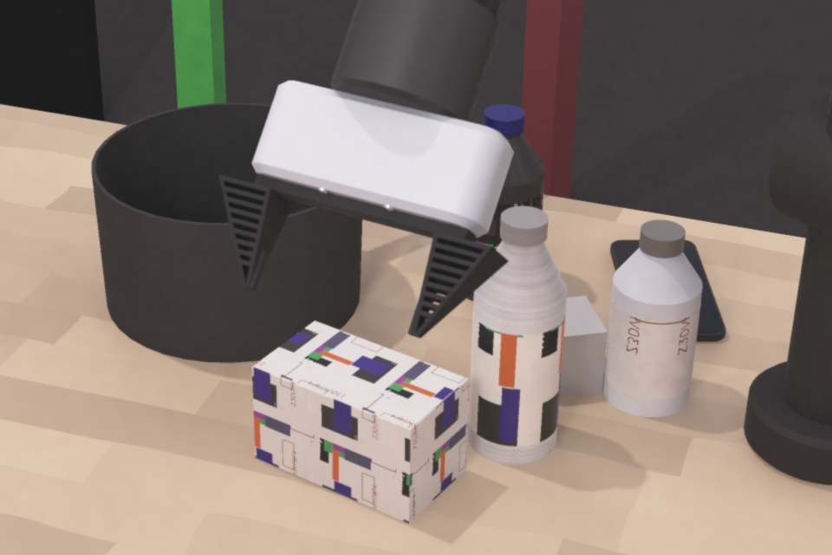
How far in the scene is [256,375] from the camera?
3.631ft

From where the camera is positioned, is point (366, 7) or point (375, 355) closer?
point (366, 7)

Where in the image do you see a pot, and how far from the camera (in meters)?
(195, 264), 1.198 meters

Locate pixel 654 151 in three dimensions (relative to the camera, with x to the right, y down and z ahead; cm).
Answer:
(43.0, -22.7, 309.6)

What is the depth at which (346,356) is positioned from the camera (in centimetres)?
111.6

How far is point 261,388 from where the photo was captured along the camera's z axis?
110.9 centimetres

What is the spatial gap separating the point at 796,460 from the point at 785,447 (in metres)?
0.011

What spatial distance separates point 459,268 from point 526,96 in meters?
1.900

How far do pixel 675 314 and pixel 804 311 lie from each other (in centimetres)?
8.9

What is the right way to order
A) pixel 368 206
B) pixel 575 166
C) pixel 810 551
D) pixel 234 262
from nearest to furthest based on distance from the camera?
pixel 368 206 → pixel 810 551 → pixel 234 262 → pixel 575 166

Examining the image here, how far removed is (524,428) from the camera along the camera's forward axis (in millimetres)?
1127

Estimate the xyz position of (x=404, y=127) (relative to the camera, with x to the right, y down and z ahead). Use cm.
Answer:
(-0.5, -6.8, 78.3)

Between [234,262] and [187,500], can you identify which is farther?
[234,262]

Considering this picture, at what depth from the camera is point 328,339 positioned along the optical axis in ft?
3.719

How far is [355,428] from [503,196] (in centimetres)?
26.7

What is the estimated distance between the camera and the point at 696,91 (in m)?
3.324

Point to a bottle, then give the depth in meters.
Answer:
[653, 325], 1.154 meters

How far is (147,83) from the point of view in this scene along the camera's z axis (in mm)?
3310

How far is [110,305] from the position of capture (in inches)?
50.46
